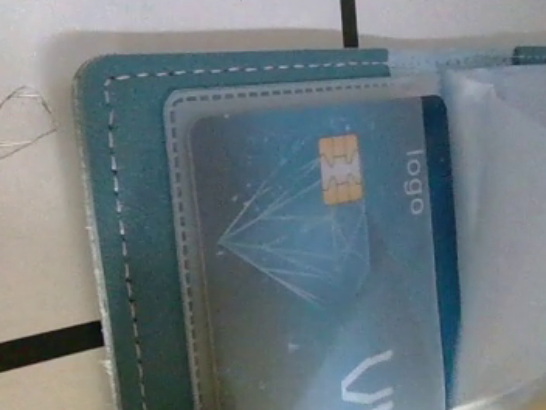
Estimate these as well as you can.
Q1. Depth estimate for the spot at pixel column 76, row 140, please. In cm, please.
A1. The camera is 8.3 centimeters from the spot at pixel column 76, row 140.

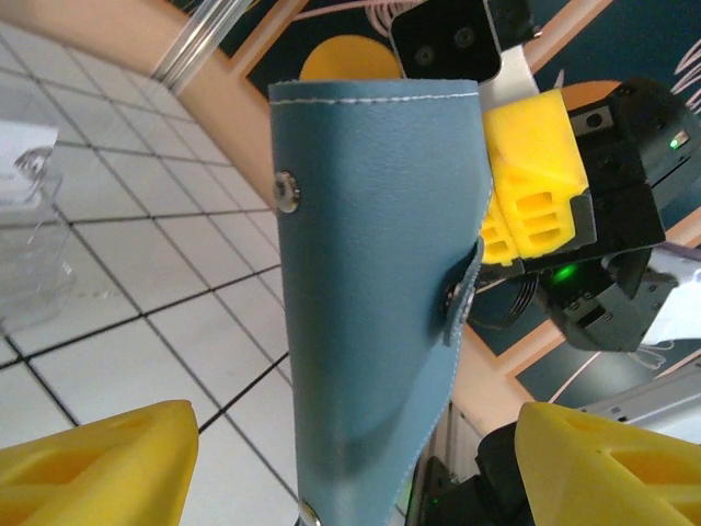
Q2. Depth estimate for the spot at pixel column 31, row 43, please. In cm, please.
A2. The camera is 50.2 centimeters from the spot at pixel column 31, row 43.

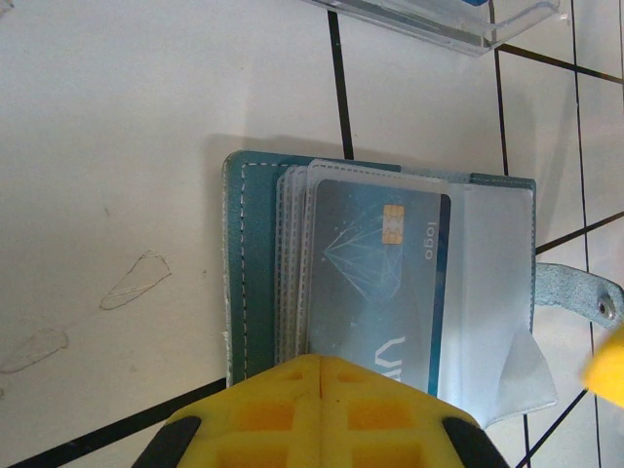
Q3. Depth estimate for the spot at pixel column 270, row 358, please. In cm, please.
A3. The camera is 9.3 centimeters from the spot at pixel column 270, row 358.

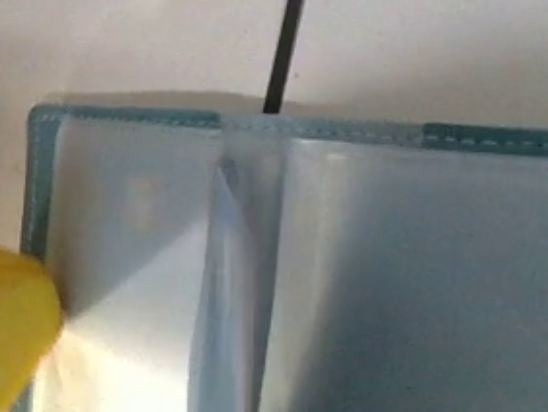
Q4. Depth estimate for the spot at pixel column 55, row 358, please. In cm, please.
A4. The camera is 17.8 centimeters from the spot at pixel column 55, row 358.

